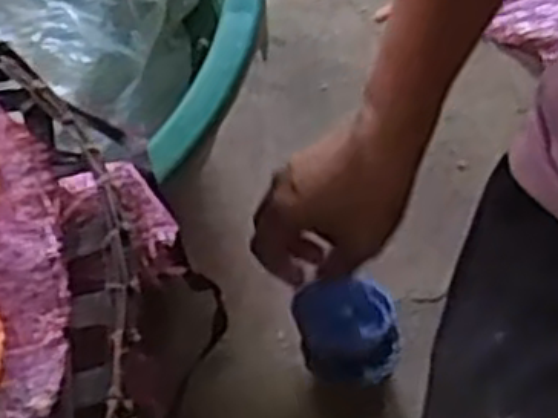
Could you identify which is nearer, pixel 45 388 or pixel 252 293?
pixel 45 388

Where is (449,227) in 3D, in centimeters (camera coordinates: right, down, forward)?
(12.1, 1.3, 71.4)

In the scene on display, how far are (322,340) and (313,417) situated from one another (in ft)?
0.200

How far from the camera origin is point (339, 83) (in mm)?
776

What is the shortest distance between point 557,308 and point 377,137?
147 millimetres

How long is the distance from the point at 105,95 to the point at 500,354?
327 millimetres

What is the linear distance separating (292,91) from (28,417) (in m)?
0.406

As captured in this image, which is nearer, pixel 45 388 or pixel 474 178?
pixel 45 388

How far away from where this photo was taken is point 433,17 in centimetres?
48.5

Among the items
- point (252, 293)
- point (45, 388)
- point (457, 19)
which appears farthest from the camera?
point (252, 293)

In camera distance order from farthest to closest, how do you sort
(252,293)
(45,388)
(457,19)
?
(252,293)
(457,19)
(45,388)

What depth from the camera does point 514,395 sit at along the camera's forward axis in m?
0.422

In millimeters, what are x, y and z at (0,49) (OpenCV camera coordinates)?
(-142, -81, 503)

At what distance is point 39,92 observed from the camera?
0.498 m

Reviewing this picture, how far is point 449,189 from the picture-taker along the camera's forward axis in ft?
2.384

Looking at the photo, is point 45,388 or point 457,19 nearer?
point 45,388

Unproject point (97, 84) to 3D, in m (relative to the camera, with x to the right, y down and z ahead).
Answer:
(-0.119, -0.081, 0.647)

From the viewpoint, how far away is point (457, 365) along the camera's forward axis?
0.470m

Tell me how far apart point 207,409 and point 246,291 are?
0.286ft

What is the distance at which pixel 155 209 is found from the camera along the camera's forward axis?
492 millimetres

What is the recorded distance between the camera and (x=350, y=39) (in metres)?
0.794

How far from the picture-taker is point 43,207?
48.0 centimetres

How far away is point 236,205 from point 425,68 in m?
0.259
